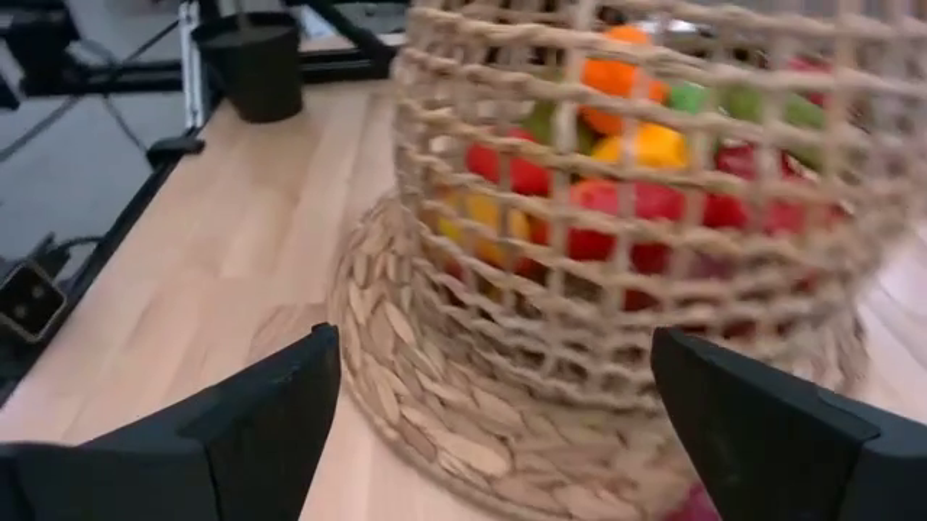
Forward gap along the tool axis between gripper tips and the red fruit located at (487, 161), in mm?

About 128 millimeters, forward only.

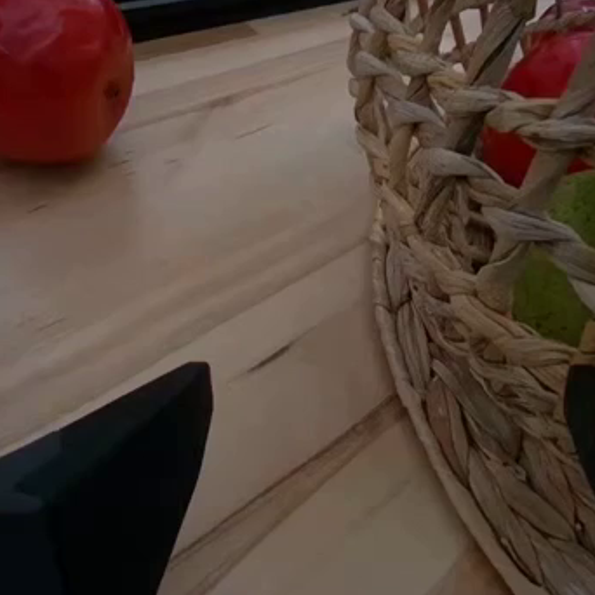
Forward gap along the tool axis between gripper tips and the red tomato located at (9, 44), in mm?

About 121 millimeters, forward only.

